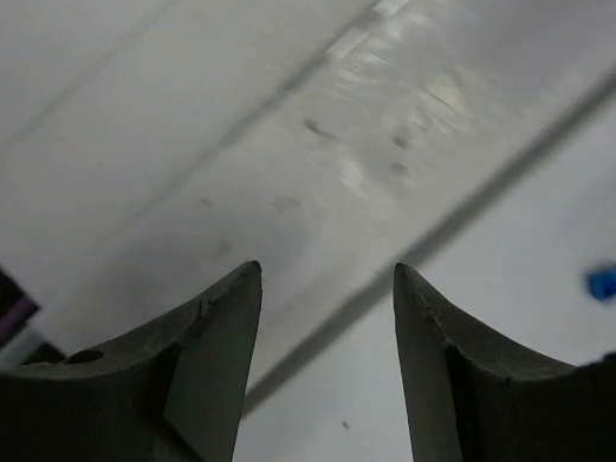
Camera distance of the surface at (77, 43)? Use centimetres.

18.9 cm

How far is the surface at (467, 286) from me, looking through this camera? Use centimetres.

22.7 cm

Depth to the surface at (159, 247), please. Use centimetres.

20.5 cm

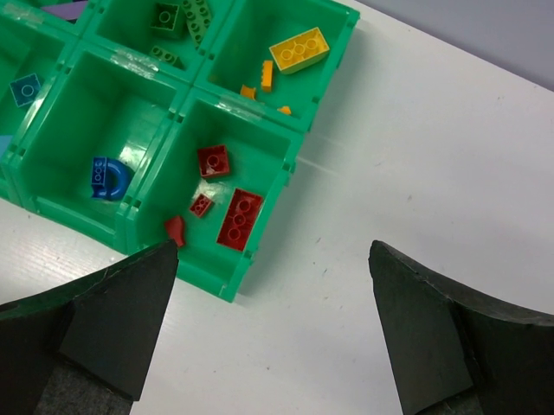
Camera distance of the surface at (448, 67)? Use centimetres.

42.5 cm

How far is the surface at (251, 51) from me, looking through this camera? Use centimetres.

40.8 cm

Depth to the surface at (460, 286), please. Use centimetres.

9.1 cm

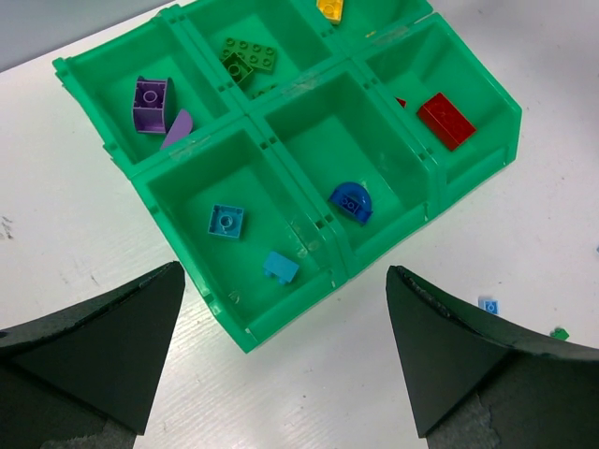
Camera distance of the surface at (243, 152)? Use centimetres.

37.6 cm

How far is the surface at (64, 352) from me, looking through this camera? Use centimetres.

7.5 cm

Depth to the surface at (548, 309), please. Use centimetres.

40.6 cm

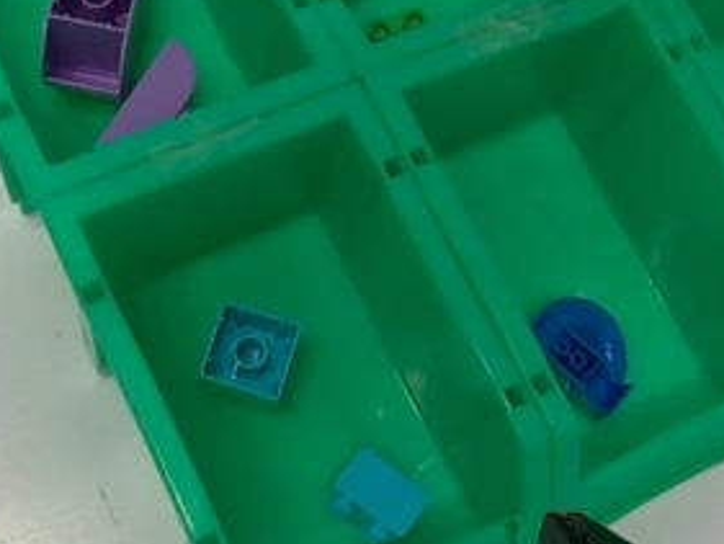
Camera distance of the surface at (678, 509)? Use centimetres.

41.7 cm

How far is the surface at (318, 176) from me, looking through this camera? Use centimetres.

39.5 cm

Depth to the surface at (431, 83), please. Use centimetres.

37.5 cm

